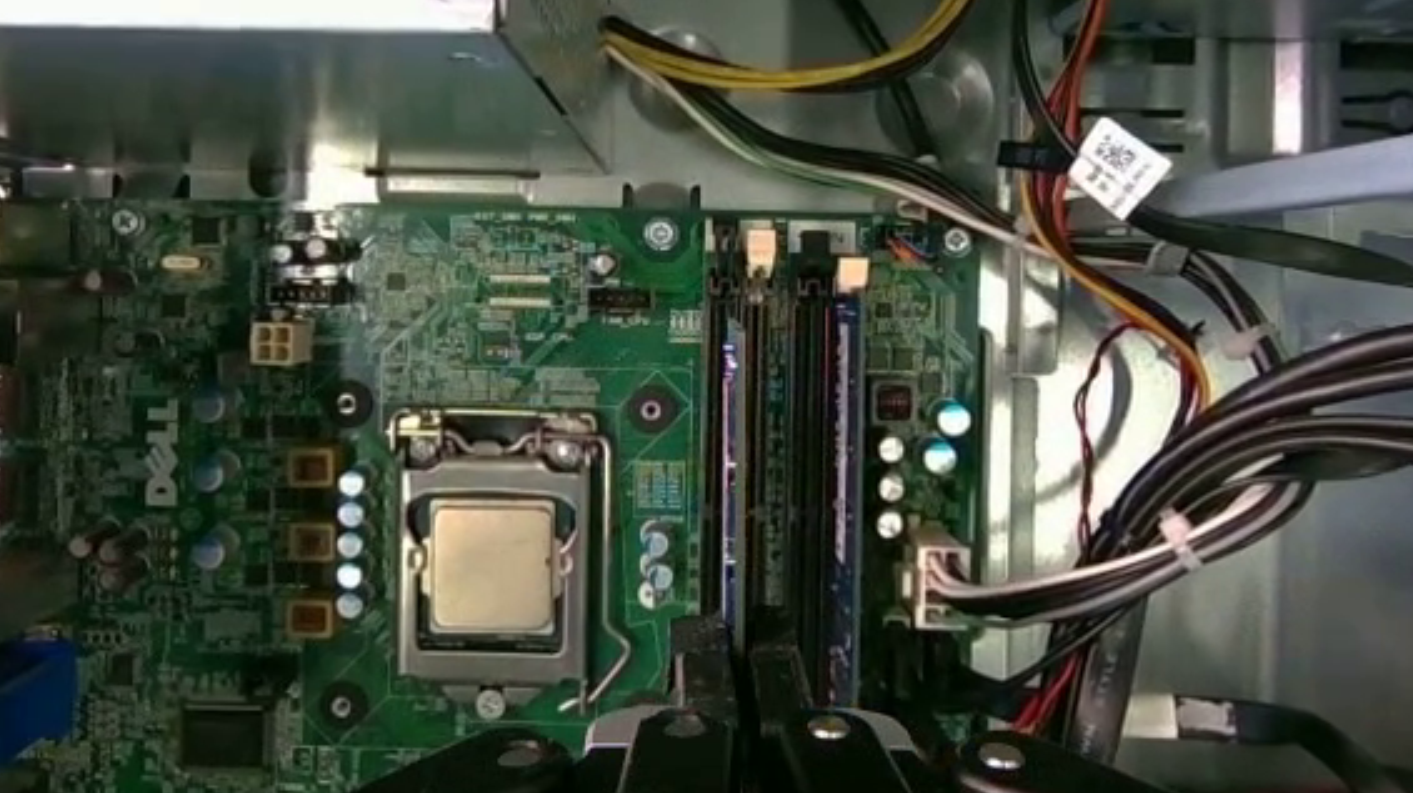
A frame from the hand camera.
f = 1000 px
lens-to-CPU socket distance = 9 inches
